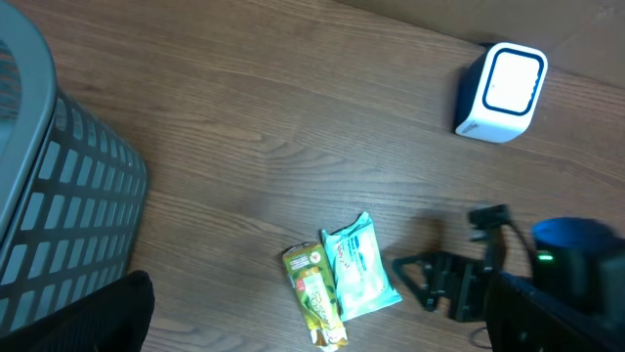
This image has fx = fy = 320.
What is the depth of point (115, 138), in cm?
32.8
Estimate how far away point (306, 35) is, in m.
0.508
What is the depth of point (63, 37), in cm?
47.6
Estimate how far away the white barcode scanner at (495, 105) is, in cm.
44.6
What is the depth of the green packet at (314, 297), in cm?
42.1
